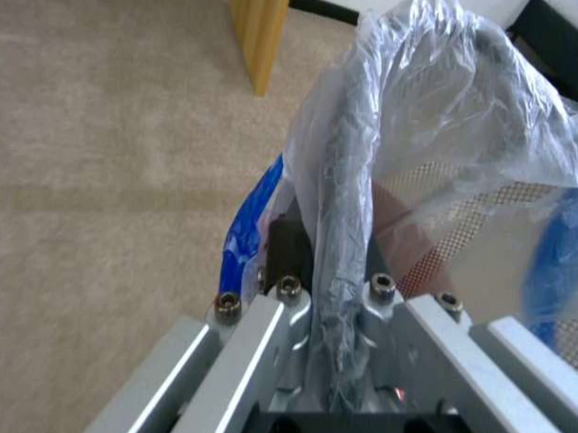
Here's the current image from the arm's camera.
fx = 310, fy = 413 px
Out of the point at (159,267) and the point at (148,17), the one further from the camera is the point at (148,17).
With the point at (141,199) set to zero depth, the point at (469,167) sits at -15.2 in.
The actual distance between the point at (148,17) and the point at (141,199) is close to 19.6 in.
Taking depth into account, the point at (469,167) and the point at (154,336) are 17.5 in apart.
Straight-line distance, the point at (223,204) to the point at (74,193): 10.2 in.
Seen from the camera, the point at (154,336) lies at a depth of 17.9 in.
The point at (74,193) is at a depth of 20.4 in.
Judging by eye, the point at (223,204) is 24.4 in from the camera.
